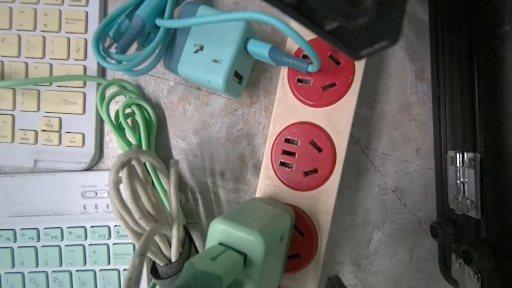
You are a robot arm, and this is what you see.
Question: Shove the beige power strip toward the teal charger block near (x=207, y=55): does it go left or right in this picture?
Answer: left

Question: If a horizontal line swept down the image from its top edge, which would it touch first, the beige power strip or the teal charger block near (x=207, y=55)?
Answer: the teal charger block

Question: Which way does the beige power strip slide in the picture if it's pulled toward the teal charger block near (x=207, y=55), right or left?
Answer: left

